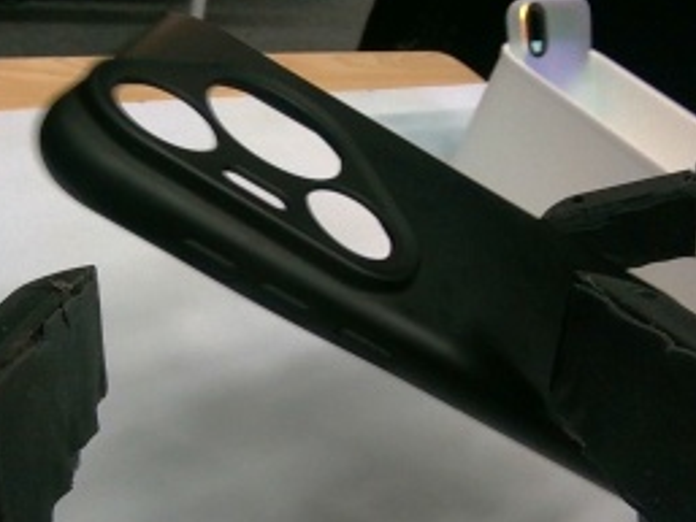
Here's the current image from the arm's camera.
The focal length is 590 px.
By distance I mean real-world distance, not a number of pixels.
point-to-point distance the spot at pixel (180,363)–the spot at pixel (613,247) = 16.9 cm
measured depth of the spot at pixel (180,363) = 24.5 cm
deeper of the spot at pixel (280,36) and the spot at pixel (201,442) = the spot at pixel (280,36)
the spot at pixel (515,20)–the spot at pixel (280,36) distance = 186.7 cm
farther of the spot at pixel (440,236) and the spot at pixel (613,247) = the spot at pixel (613,247)
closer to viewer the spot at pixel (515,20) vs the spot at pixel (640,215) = the spot at pixel (640,215)
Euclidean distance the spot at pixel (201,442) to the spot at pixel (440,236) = 14.4 cm
